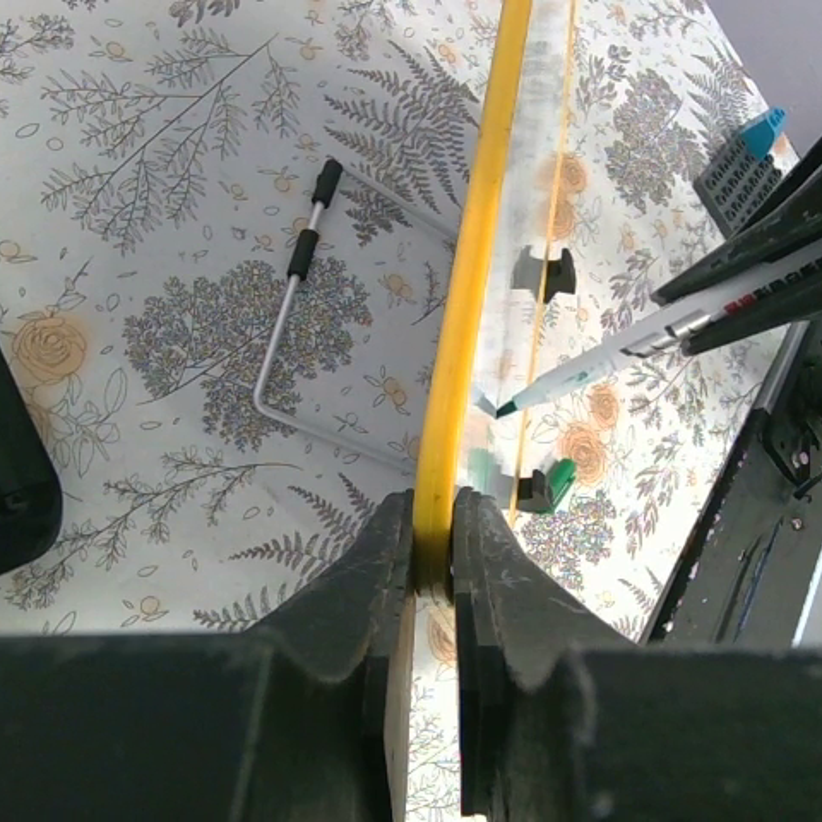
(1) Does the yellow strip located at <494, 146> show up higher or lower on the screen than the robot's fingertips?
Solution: higher
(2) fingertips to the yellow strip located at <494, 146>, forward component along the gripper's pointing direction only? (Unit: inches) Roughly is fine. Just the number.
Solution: 2
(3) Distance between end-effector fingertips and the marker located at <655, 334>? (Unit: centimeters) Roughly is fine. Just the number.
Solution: 9
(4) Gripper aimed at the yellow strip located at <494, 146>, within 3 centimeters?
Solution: no
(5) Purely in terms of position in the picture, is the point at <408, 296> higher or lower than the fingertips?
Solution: higher
